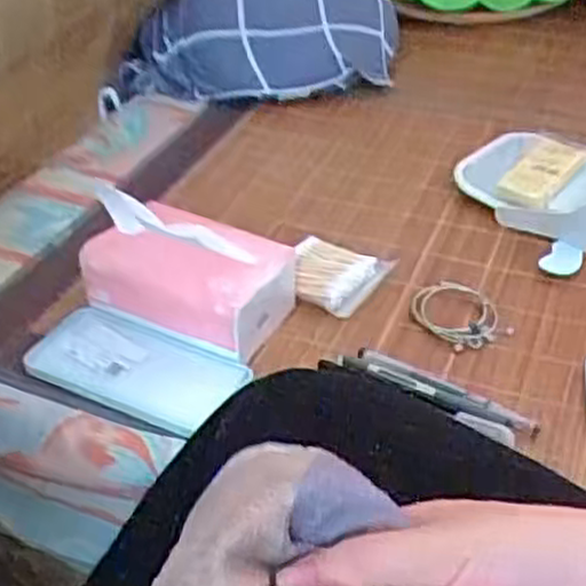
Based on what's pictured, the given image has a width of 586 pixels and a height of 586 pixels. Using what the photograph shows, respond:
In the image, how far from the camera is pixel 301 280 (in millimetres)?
726

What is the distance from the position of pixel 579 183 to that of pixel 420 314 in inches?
9.78

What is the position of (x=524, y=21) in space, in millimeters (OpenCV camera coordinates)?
(326, -382, 1188)

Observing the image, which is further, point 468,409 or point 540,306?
point 540,306

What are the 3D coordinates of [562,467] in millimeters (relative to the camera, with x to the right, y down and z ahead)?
(190, 123, 580)

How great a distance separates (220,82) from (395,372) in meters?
0.513

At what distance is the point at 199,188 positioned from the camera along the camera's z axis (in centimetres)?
89.6

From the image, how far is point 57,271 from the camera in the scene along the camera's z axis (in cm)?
74.8

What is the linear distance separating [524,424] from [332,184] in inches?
14.69

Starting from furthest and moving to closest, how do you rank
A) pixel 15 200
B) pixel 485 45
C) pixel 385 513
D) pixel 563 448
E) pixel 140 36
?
pixel 485 45 > pixel 140 36 > pixel 15 200 > pixel 563 448 > pixel 385 513

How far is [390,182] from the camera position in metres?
0.884

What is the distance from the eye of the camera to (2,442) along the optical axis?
612mm

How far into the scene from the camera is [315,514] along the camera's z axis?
0.894 feet

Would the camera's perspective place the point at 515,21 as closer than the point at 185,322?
No

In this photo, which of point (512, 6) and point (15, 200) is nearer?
point (15, 200)

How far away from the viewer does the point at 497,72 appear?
1069 millimetres

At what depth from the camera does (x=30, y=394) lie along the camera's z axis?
632mm

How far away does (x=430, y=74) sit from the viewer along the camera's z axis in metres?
1.063

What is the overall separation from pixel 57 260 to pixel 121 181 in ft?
0.513

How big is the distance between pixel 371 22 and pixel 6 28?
0.458 meters

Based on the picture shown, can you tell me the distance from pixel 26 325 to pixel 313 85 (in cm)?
47.9

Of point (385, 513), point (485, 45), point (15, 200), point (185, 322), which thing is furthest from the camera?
point (485, 45)

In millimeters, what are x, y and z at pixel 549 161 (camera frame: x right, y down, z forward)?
(257, -131, 838)
